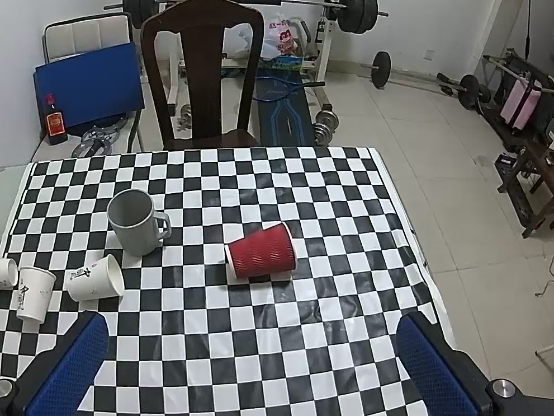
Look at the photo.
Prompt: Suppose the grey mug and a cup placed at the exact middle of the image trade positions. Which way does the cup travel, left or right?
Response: left

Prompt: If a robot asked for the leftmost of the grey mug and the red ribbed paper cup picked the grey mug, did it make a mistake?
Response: no

